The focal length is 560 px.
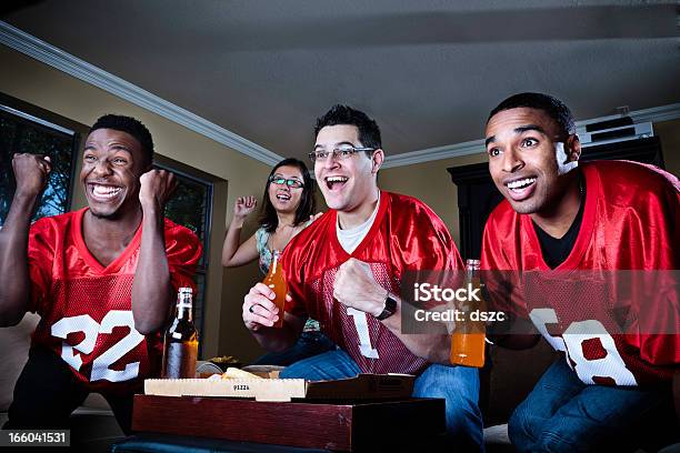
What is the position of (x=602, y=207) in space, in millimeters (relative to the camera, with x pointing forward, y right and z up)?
(1306, 615, 46)

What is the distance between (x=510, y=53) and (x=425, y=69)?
40 cm

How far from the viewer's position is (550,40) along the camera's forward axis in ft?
8.20

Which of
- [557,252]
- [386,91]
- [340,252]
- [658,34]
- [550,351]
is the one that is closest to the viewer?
[557,252]

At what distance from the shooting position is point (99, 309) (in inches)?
67.5

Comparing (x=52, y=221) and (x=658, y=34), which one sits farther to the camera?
(x=658, y=34)

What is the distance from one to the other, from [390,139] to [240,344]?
1.54 meters

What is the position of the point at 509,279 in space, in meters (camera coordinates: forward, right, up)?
(1.46, 0.44, -0.14)

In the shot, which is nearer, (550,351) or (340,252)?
(340,252)

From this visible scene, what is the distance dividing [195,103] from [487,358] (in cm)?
202

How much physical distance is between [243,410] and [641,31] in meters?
2.39

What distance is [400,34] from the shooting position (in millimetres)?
2465

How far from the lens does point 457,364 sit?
141 centimetres

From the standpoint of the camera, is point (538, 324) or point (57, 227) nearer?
point (538, 324)

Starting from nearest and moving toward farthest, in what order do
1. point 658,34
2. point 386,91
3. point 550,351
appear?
point 550,351, point 658,34, point 386,91

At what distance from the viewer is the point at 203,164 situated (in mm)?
3162

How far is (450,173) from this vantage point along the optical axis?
3.43m

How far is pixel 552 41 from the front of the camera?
8.22 feet

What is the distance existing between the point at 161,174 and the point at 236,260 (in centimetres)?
127

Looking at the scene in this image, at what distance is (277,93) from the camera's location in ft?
9.68

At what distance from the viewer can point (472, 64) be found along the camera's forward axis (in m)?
2.69

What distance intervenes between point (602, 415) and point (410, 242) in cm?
64

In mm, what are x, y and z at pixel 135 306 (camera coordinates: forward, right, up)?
(1688, -621, -244)
